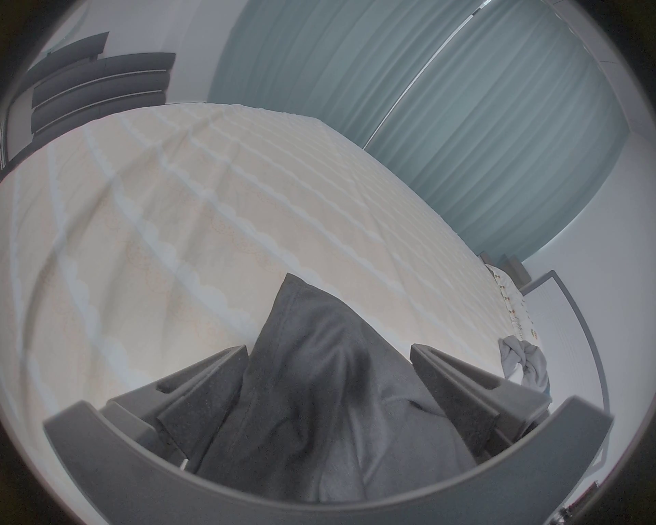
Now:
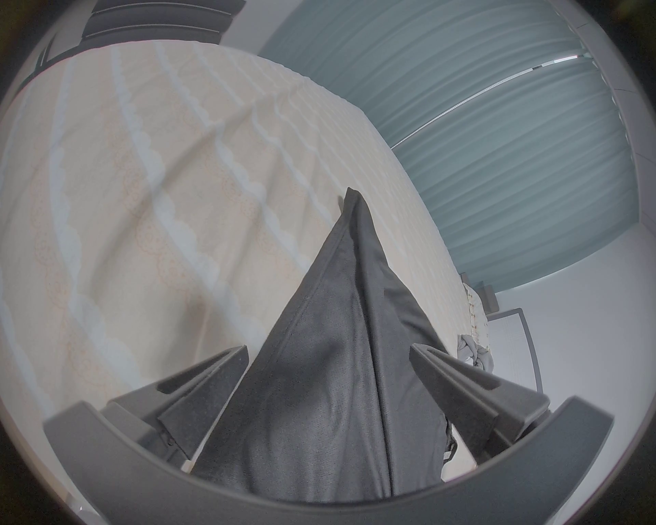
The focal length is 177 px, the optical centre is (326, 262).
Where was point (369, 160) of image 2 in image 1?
[325, 168]
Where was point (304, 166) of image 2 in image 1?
[178, 231]
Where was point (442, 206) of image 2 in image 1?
[439, 188]
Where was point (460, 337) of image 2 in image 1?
[501, 343]
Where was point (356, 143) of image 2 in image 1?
[302, 153]
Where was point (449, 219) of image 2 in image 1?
[450, 200]
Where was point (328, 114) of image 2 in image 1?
[257, 132]
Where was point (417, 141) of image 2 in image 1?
[389, 129]
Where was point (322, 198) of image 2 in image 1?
[207, 273]
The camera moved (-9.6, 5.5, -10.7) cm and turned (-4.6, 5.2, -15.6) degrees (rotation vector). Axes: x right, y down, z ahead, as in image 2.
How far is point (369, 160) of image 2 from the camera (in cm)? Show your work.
Match in image 1: (325, 168)
Lens distortion: too large to triangulate
Estimated depth ≈ 45.0 cm
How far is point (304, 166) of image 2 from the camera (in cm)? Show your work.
Match in image 1: (178, 231)
Lens distortion: too large to triangulate
Estimated depth ≈ 21.6 cm
